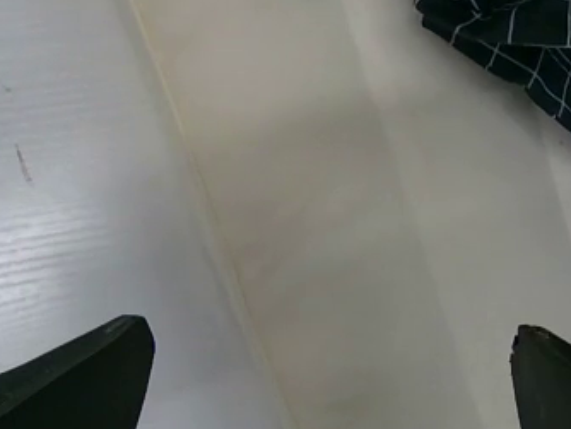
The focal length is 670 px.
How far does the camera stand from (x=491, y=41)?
0.24 m

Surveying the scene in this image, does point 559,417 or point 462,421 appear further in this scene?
point 462,421

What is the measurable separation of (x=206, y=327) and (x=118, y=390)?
182 mm

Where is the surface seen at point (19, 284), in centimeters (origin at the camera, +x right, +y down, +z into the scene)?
(-11.4, 3.1, 29.9)

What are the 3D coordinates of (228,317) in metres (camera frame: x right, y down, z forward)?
(-0.026, 0.049, 0.318)

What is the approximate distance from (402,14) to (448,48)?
2.4cm

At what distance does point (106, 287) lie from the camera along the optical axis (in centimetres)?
30.7

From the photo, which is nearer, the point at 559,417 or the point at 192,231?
the point at 559,417

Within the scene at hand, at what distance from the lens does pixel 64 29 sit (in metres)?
0.31

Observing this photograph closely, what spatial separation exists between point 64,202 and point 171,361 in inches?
3.36

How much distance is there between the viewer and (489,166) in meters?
0.28

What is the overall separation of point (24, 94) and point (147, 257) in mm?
86

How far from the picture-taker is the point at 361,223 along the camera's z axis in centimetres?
26.1

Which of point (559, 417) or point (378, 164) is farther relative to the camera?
point (378, 164)

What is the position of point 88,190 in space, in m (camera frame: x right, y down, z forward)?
(-0.086, -0.010, 0.307)

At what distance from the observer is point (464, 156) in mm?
273

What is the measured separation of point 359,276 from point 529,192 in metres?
0.09

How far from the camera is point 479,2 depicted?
0.772ft

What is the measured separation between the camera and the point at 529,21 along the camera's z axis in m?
0.23

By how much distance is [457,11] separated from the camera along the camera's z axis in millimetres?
246

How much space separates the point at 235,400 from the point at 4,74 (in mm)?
176
